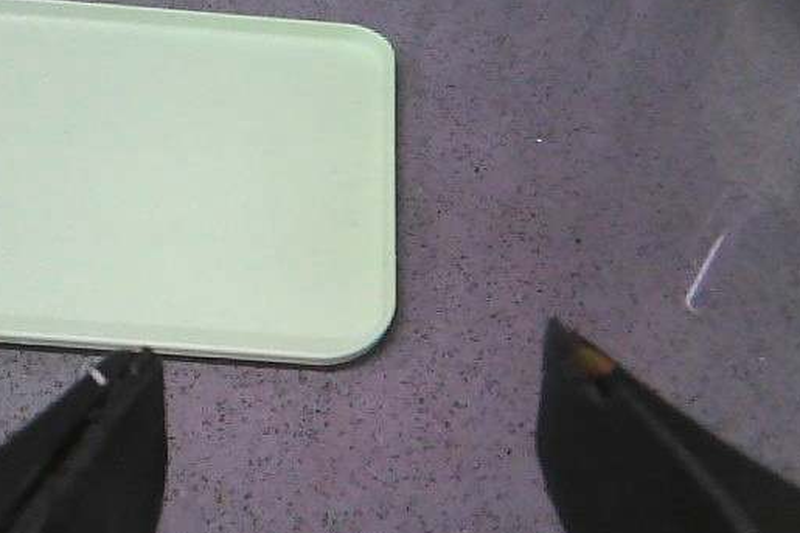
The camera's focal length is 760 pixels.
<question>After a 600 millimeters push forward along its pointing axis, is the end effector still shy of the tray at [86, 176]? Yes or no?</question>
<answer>No.</answer>
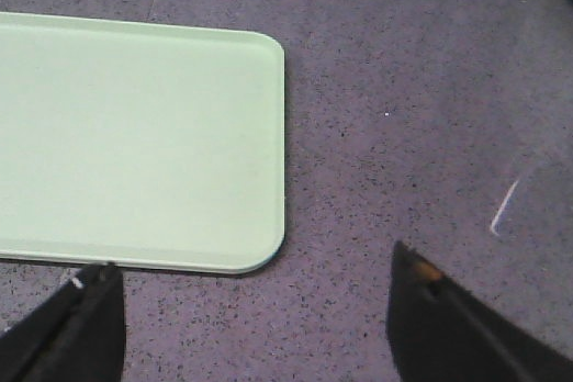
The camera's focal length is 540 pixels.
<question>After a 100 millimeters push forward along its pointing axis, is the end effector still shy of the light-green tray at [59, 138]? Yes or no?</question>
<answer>Yes.</answer>
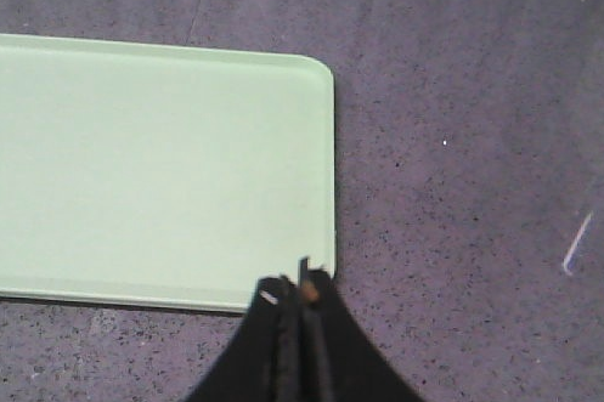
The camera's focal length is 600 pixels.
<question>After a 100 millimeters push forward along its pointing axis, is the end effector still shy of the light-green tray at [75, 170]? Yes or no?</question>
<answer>Yes.</answer>
